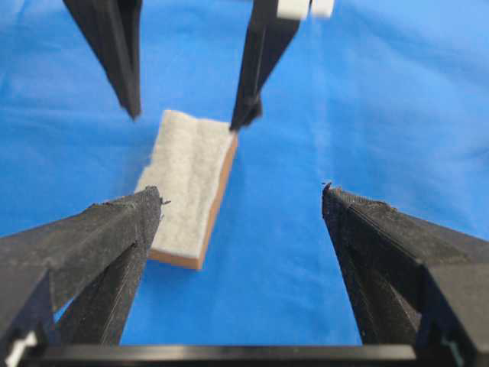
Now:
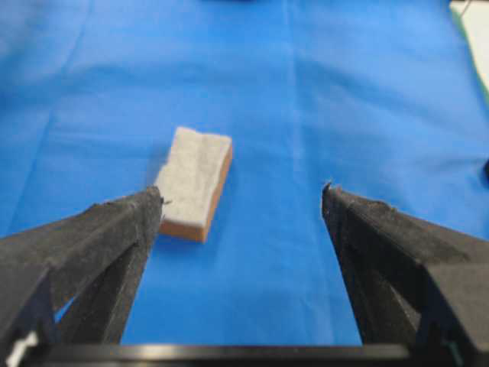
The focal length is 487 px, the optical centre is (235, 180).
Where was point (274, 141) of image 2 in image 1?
[291, 120]
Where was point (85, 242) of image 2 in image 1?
on the gripper
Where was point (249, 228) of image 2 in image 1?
[257, 247]
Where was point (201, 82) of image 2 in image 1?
[197, 35]
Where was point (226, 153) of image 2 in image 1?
[228, 149]
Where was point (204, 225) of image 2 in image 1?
[198, 254]
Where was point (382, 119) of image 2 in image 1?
[430, 89]
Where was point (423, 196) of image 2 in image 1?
[481, 202]
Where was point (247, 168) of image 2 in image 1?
[255, 160]
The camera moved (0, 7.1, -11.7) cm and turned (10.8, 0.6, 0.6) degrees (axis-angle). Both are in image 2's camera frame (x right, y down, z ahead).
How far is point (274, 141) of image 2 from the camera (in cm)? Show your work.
Match in image 1: (291, 120)
Lens distortion: small
Corrected for the turn = (291, 120) rotated by (-10.8, -0.6, -0.6) degrees = (285, 212)
Parallax in y = 212 - 141 = 71 px
Pixels from centre = 212 - 180 = 32 px
Depth = (focal length × move down - pixels from centre × move ahead) / parallax = (487 × 7.1 - 32 × (-11.7)) / 71 = (3457.7 - (-374.4)) / 71 = 3832.1 / 71 = 54.0 cm
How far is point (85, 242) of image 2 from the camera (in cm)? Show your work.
Match in image 1: it moves with the camera, so can't triangulate
Estimated depth ≈ 10.8 cm
